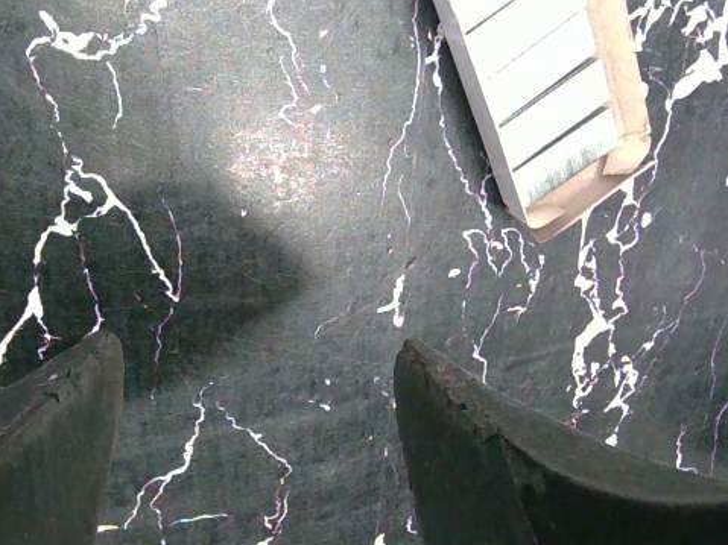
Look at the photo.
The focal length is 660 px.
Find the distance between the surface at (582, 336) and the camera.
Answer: ~23.2 centimetres
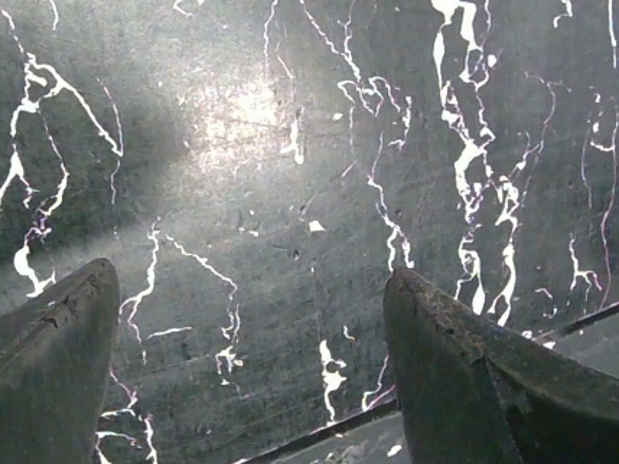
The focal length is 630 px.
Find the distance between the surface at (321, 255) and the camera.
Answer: ~25.0 centimetres
